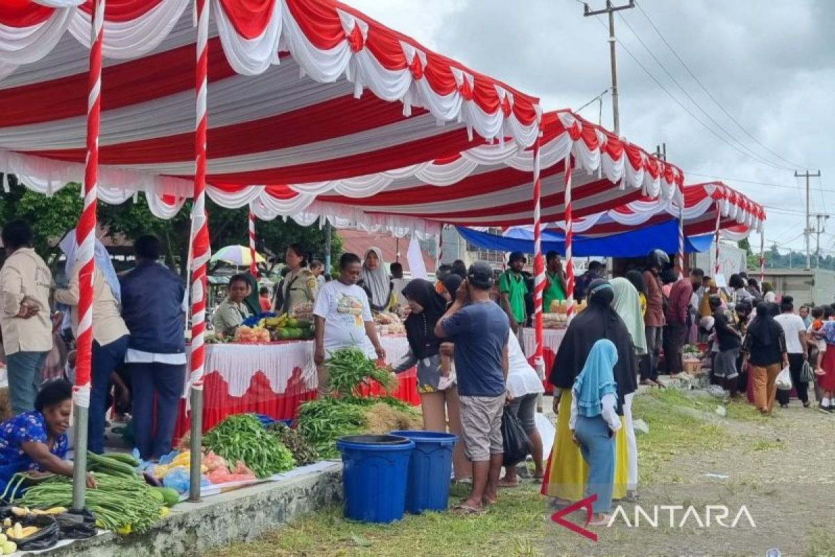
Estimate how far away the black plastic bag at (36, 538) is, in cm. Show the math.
Opposite edges: (6, 534), (59, 530)
Physical size ≈ 24.7 cm
Size in the image = √((59 − 6)² + (534 − 530)²) = 53 px
Focal length ≈ 860 px
Distance from the camera = focal length × physical size ÷ size in the image = 860 × 24.7 ÷ 53 = 400.8 cm
